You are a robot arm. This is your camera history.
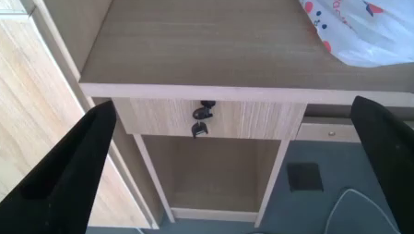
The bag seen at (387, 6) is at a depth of 35.5 cm.
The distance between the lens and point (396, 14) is 35.3 cm.
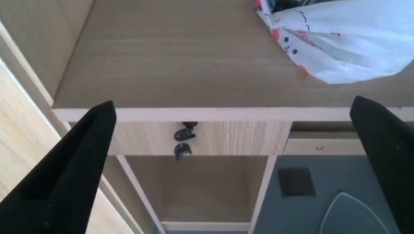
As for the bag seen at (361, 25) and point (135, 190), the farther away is point (135, 190).
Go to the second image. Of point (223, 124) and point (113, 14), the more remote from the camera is point (113, 14).
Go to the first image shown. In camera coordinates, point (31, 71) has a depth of 39.3 cm.
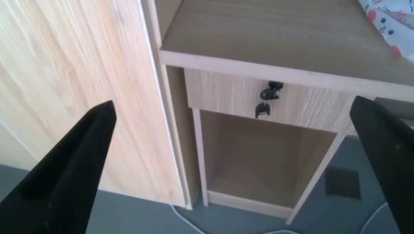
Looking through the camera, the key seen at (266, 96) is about 46.2 cm away.
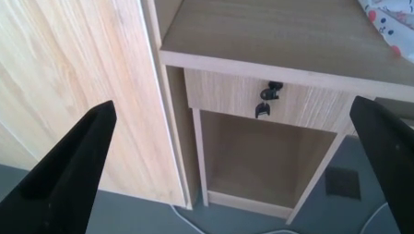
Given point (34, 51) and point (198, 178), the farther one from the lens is point (198, 178).
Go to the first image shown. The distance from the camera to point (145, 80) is 41.4 cm.
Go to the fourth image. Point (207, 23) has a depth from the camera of 48.2 cm.
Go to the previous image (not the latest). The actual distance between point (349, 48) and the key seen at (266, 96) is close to 13.5 cm.
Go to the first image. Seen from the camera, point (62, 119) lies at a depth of 47.3 cm.
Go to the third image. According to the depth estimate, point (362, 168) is 109.3 cm from the camera.
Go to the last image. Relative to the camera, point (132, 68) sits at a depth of 48.1 cm.
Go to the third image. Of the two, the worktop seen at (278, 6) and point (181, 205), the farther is point (181, 205).
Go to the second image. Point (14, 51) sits 32.9 cm from the camera.
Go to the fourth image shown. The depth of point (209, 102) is 53.8 cm.
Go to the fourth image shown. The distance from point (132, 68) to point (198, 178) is 51.8 cm.
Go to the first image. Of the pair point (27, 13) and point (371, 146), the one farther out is point (27, 13).
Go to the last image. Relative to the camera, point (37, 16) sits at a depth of 43.7 cm.
